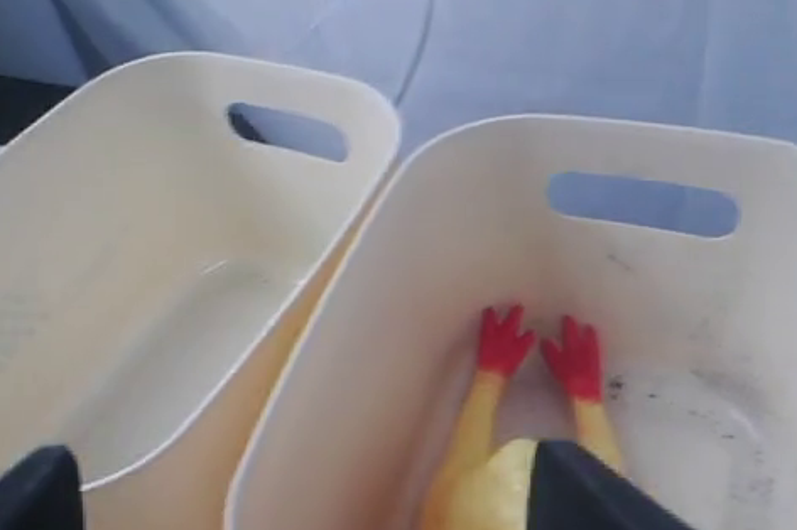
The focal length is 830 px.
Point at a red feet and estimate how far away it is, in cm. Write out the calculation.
Position in the image: (571, 358)
Edges: (546, 361), (600, 357)
Size in pixels = sqrt((600 - 546)**2 + (361 - 357)**2) = 54 px
Actual size ~ 2.5 cm
Distance = focal length * actual size / size in pixels = 830 * 2.5 / 54 = 38.4 cm
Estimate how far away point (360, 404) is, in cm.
30.9
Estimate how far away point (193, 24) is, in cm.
72.0
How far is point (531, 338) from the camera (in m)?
0.405
